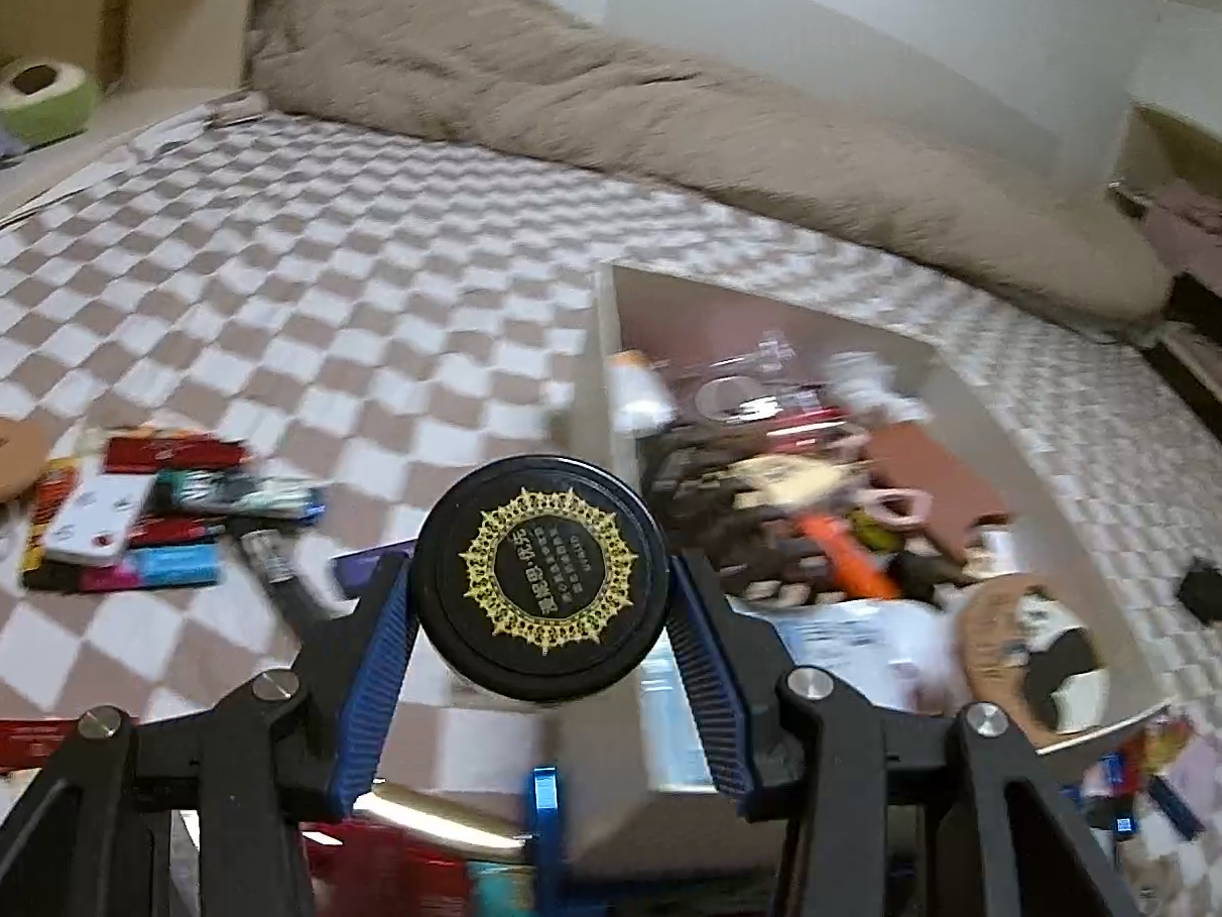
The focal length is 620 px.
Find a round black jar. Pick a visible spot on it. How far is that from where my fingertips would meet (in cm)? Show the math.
Where the fingertips would meet: at (534, 570), depth ≈ 13.1 cm
Round black jar: at (540, 575), depth ≈ 10.9 cm
Forward = object depth - fingertip depth = 10.9 - 13.1 = -2.2 cm
Right of the fingertips ≈ 0.1 cm
Down from the fingertips ≈ -0.5 cm
Total distance = √(forward² + right² + down²) = √((-2.2)² + 0.1² + (-0.5)²) = 2.3 cm
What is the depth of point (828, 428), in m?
0.327
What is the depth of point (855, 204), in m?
0.877
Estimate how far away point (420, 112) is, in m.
0.833
